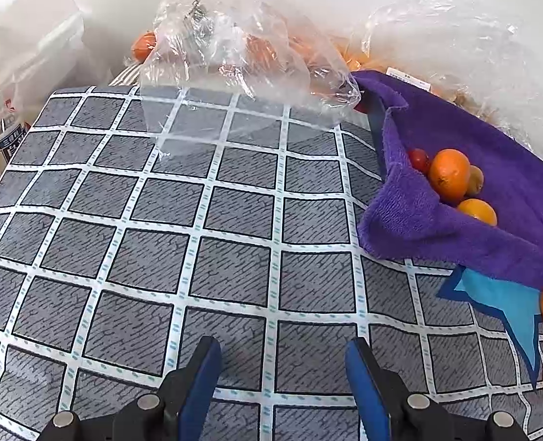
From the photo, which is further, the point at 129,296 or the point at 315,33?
the point at 315,33

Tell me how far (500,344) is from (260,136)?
0.717ft

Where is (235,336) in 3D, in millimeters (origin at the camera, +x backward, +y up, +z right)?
(-121, -49, -16)

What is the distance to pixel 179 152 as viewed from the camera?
19.0cm

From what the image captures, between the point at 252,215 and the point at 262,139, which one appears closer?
the point at 252,215

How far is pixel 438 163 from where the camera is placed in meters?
0.191

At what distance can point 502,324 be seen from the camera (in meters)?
0.152

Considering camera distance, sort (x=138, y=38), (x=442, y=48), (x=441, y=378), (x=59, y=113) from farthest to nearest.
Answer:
(x=442, y=48) → (x=138, y=38) → (x=59, y=113) → (x=441, y=378)

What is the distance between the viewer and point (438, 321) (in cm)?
14.5

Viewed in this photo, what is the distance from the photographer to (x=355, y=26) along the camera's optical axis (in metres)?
0.316

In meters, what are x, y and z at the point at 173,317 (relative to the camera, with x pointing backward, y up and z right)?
(-0.122, -0.041, -0.043)

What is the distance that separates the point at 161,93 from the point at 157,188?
0.313ft

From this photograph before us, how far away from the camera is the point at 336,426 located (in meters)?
0.101

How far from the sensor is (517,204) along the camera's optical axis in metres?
0.248

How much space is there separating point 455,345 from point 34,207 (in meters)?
0.262

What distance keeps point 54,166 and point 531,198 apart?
0.478 meters

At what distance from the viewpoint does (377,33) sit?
31.4 centimetres

